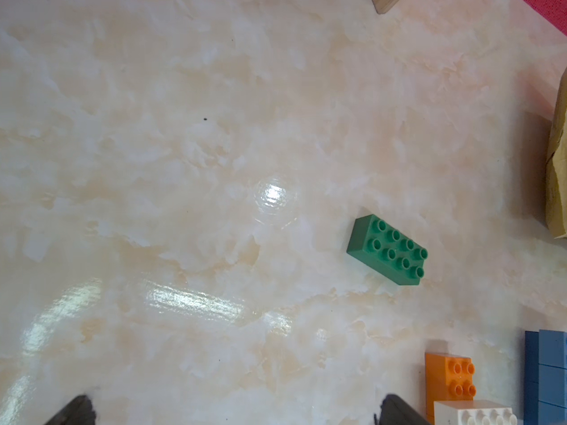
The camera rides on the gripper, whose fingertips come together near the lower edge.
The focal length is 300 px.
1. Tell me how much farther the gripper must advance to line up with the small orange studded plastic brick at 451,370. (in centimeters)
That'd be 11.3 centimeters.
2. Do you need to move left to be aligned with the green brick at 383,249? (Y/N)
N
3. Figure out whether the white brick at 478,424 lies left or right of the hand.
Going by the photo, right.
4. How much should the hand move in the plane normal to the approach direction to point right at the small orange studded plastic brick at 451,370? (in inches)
Go 6.9 inches to the right and 4.5 inches down.
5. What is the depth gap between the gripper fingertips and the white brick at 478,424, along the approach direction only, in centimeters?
7.7 centimeters.
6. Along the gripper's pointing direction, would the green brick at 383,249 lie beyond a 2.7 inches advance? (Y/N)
Y
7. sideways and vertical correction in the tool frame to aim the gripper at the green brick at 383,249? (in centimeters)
The alignment correction needed for the green brick at 383,249 in the end effector's frame is 11.7 centimeters to the right and 2.9 centimeters down.
